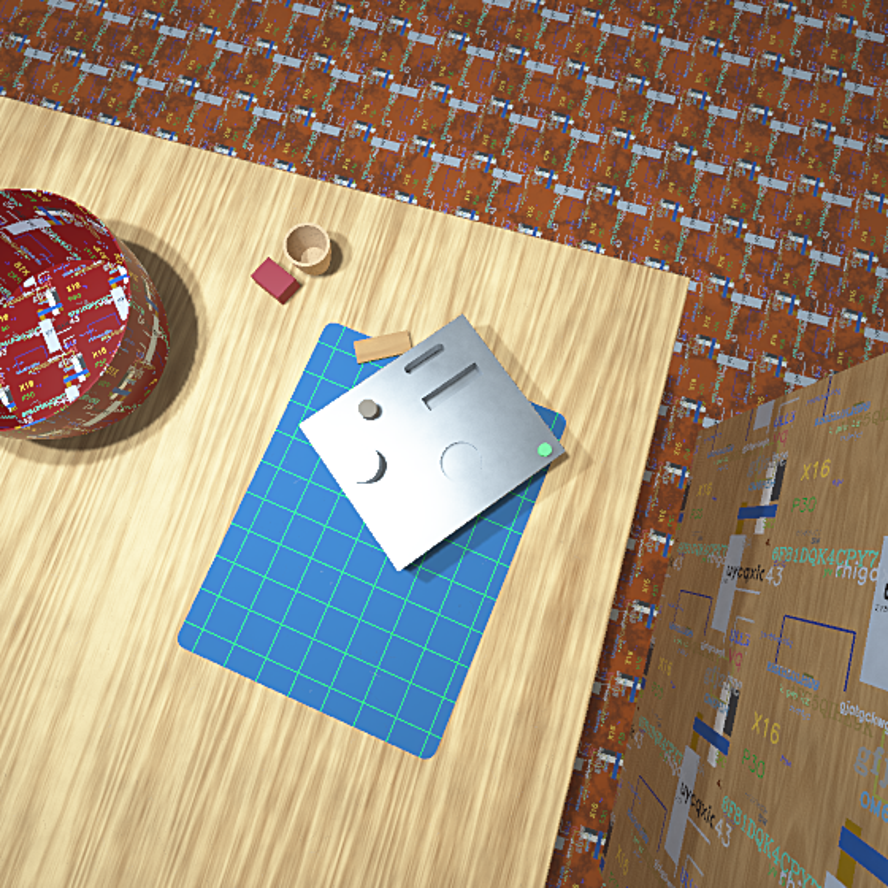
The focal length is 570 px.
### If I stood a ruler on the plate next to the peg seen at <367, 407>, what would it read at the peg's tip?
0.018 meters

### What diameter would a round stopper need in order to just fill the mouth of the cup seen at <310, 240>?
0.045 meters

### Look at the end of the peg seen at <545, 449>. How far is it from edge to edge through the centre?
0.013 meters

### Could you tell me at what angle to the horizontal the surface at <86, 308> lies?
0 degrees

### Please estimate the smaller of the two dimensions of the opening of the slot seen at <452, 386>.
0.016 meters

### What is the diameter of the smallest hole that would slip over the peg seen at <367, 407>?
0.019 meters

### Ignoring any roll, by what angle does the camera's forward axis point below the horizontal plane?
81 degrees

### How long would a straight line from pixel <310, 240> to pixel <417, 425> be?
0.261 meters

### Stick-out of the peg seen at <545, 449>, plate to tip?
0.010 meters

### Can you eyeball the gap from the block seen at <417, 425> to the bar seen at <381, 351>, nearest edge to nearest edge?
0.009 meters

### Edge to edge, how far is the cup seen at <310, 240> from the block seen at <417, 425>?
0.142 meters

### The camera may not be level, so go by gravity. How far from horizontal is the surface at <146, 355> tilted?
83 degrees

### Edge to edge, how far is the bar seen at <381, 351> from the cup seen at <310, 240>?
0.090 meters

